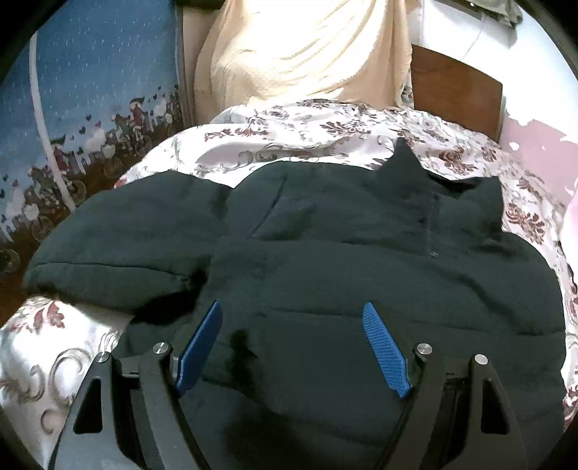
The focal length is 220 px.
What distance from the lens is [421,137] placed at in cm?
69.3

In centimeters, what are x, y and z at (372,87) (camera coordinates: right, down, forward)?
(46.6, -88.6, 96.1)

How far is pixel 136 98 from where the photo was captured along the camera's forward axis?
1.990ft

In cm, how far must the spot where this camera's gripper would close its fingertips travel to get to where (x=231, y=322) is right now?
4.8

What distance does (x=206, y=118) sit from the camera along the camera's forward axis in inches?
42.49

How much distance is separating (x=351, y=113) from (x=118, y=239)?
86.8cm

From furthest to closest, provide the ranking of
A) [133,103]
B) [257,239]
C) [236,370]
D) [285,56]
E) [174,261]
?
[285,56], [133,103], [257,239], [174,261], [236,370]

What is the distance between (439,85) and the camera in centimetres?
90.7

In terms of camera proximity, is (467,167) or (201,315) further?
(467,167)

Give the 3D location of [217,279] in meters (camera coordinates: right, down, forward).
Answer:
(-0.061, 0.028, 0.181)

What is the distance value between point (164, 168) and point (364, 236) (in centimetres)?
35.7

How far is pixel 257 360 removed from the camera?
12.7cm

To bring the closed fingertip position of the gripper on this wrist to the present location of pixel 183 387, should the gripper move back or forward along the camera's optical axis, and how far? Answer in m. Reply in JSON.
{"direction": "back", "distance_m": 0.069}

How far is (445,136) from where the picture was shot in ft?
2.682

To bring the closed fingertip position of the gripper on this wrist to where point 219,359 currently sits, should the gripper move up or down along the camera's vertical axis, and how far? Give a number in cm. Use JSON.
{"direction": "down", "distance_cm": 3.7}

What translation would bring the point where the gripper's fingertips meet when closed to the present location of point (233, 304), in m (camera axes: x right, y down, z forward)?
(-0.042, 0.007, 0.030)

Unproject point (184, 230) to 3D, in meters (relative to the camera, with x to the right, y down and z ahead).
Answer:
(-0.103, -0.015, 0.205)

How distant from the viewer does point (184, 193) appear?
0.245m

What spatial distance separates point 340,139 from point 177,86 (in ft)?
3.340

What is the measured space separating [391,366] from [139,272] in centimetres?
19.3

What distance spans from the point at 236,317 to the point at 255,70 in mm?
1125

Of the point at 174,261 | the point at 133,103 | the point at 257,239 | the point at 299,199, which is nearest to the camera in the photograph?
the point at 174,261

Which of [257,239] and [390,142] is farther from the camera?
[390,142]

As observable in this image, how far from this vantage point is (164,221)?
0.208m

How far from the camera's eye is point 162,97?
2.469 ft

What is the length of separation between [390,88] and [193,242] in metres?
1.462

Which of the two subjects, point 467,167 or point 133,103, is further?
point 133,103
